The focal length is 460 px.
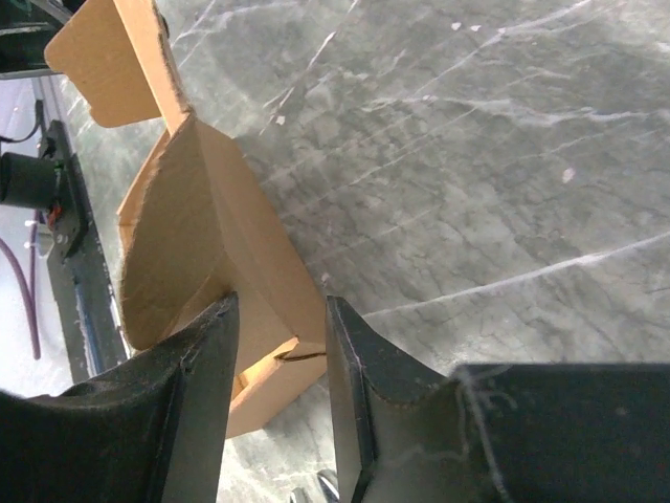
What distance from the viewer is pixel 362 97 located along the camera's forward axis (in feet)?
0.839

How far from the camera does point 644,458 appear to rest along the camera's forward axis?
1.25 inches

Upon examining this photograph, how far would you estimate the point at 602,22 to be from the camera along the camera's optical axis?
0.604 ft

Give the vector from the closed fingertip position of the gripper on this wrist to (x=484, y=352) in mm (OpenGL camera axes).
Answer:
(81, -26, -54)

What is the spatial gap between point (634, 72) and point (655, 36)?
1.3cm

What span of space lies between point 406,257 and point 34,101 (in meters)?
0.685

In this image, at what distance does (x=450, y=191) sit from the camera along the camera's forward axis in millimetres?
218

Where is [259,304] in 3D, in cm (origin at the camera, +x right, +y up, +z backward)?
(-2.9, -2.0, -17.2)

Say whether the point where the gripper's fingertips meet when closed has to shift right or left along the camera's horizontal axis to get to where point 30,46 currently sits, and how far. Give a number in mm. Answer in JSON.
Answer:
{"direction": "left", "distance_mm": 155}

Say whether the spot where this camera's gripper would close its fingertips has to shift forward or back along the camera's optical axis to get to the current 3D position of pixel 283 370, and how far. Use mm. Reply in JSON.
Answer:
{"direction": "forward", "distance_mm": 69}

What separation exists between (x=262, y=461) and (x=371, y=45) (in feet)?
0.841

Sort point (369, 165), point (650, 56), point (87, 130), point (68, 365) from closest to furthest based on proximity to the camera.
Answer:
point (650, 56) < point (369, 165) < point (68, 365) < point (87, 130)

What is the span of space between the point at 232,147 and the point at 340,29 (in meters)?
0.103

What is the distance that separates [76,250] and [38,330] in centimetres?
14.5

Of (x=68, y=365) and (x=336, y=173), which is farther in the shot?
(x=68, y=365)

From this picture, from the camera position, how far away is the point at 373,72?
253mm

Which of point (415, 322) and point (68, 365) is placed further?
point (68, 365)

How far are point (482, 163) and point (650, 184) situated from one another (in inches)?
2.49

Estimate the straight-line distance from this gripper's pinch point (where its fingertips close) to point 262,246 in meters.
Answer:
0.094

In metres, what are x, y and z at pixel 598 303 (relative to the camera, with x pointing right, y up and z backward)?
(0.098, -0.019, -0.177)

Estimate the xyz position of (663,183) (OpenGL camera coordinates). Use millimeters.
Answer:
(115, 24, -168)

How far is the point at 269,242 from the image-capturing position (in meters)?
0.252

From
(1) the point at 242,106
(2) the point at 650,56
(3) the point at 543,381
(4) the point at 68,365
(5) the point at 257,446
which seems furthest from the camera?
(4) the point at 68,365

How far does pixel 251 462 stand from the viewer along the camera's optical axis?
0.286 meters

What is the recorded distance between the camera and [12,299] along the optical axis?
0.648m

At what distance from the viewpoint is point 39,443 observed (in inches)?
1.57

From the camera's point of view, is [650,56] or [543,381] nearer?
[543,381]
